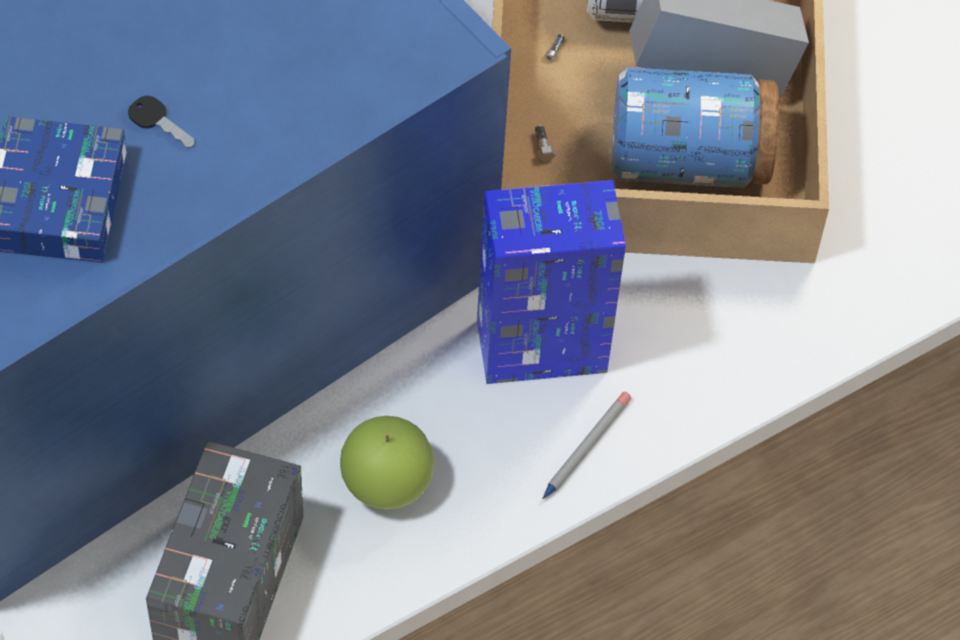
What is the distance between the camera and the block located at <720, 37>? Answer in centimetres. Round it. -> Roughly 204 cm
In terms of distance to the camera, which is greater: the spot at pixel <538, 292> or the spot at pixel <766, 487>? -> The spot at pixel <766, 487>
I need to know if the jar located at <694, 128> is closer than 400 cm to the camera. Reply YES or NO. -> YES
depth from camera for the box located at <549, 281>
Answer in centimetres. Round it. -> Roughly 186 cm
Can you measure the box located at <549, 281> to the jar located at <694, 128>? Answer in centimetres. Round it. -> Roughly 22 cm
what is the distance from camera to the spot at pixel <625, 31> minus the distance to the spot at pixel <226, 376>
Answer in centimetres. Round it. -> Roughly 30 cm
